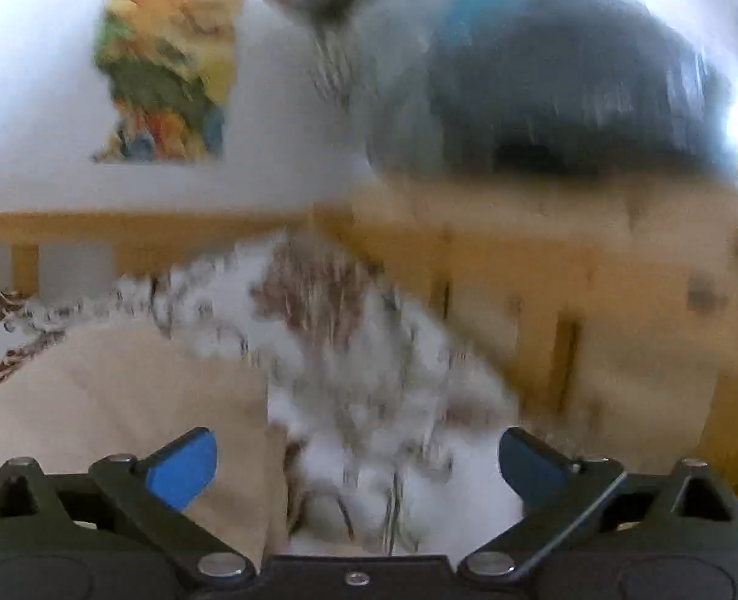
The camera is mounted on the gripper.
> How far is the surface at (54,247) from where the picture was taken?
Looks like 62.3 cm.
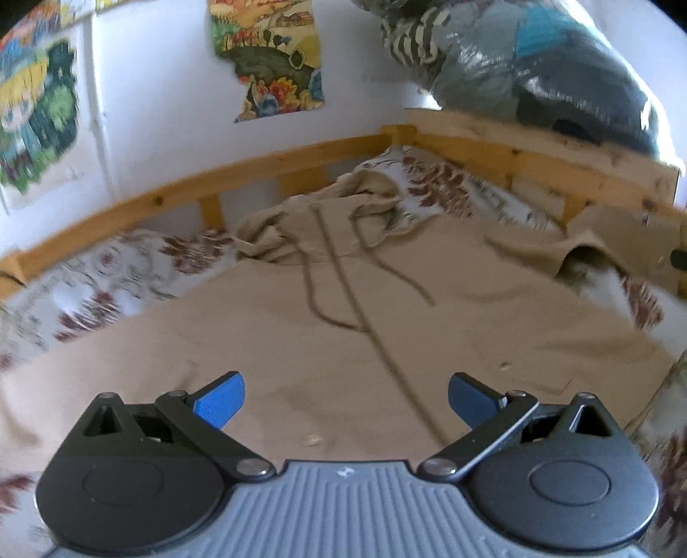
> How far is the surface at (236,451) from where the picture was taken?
Looks like 6.4 cm.
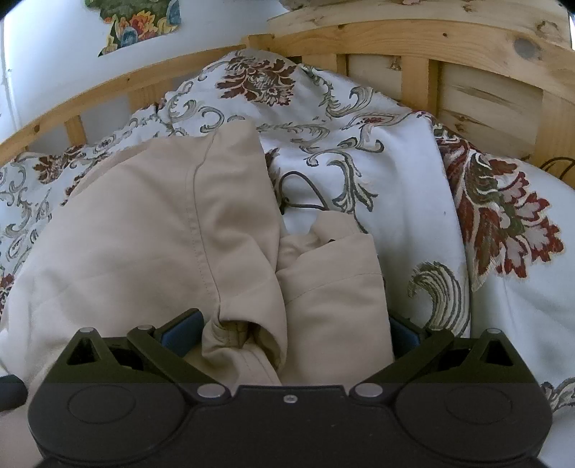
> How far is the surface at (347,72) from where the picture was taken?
Looks like 39.6 cm.
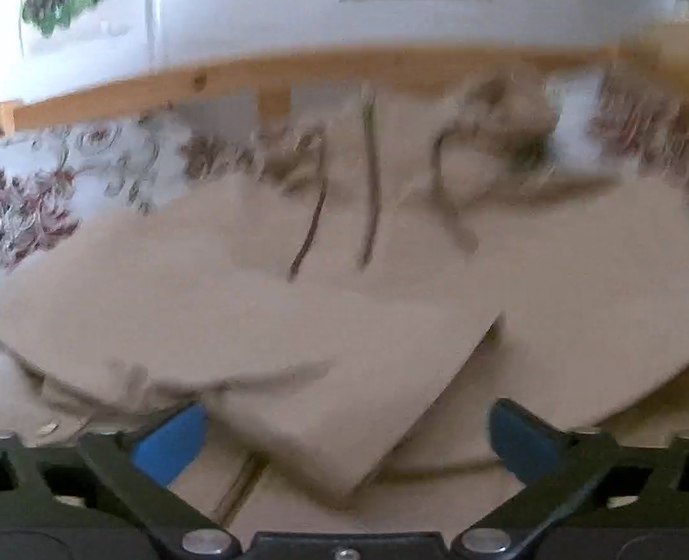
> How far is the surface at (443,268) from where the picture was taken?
Looks like 37.6 cm.
